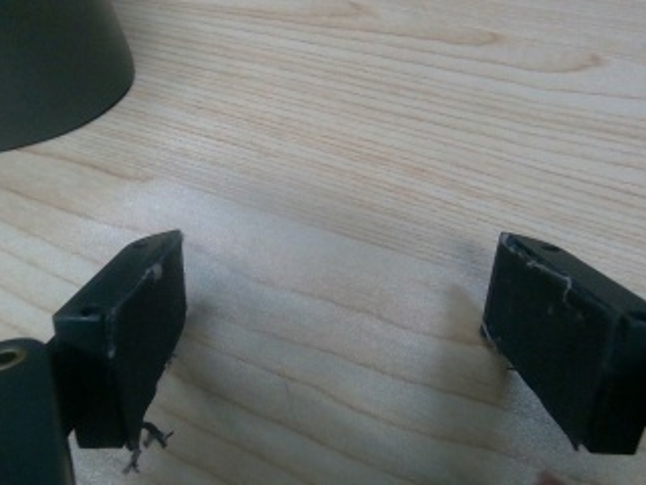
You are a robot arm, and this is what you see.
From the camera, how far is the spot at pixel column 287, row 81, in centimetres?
14 centimetres or so.
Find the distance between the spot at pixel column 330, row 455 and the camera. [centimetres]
9 centimetres, roughly.
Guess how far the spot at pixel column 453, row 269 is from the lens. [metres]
Looks like 0.11 metres.
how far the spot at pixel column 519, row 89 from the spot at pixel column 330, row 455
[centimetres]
About 12 centimetres, straight-line.
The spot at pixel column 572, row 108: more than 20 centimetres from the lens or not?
No
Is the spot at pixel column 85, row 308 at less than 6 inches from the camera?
Yes
